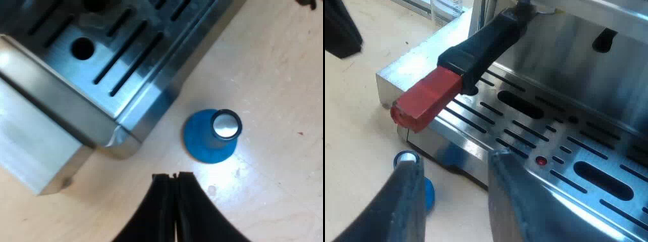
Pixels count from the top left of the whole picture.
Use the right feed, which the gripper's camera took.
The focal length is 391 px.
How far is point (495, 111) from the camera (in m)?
0.419
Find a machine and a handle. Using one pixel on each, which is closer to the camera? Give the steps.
Machine: pixel (571, 62), depth ≈ 40.8 cm
Handle: pixel (481, 55), depth ≈ 26.6 cm
Compare the depths: 26.6 < 40.8
Closer to the camera: handle
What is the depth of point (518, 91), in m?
0.442
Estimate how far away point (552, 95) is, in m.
0.437
